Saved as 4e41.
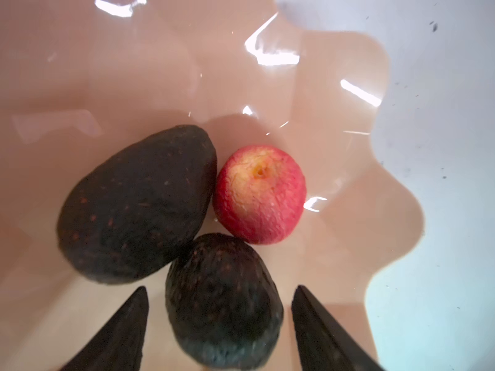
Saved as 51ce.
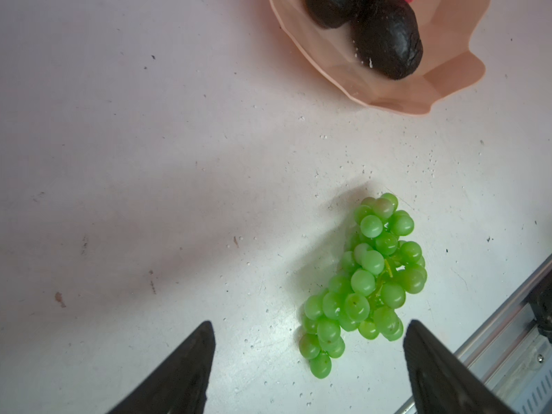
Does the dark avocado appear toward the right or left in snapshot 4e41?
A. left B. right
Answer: A.
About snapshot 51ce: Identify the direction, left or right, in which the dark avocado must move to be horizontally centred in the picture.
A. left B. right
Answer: A.
